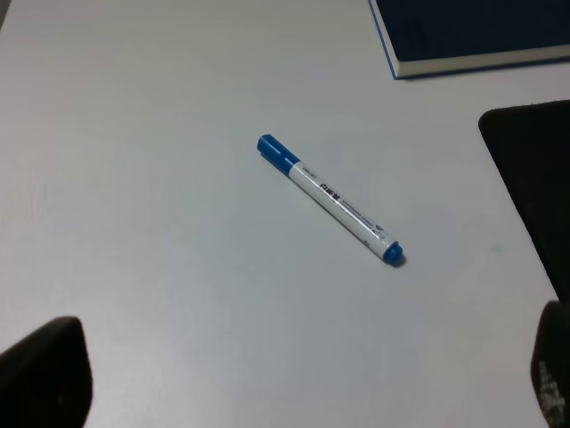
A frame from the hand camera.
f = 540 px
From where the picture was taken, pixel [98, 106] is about 44.3 cm away.
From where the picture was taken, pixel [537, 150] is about 42.6 cm away.
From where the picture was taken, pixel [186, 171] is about 41.1 cm away.
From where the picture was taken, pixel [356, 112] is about 44.5 cm away.
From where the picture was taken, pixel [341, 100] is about 45.2 cm away.
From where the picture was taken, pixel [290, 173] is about 40.3 cm away.
